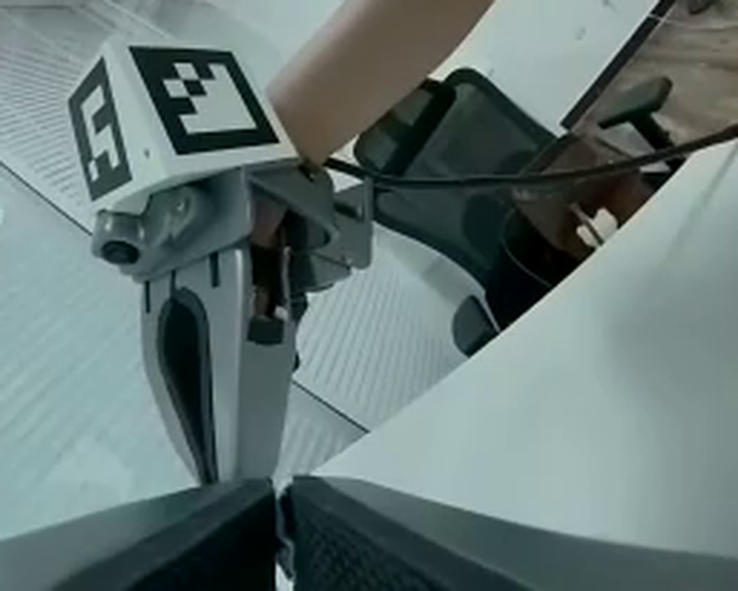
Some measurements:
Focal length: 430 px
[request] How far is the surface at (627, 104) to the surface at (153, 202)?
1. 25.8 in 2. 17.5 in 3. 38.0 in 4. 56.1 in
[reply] 3
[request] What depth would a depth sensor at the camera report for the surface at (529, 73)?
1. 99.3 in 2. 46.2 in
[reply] 1
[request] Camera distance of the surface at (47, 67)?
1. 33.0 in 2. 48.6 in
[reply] 1
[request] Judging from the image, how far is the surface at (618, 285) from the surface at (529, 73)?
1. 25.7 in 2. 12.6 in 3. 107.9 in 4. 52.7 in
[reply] 3
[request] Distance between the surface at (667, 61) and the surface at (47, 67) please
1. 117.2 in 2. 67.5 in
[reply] 1
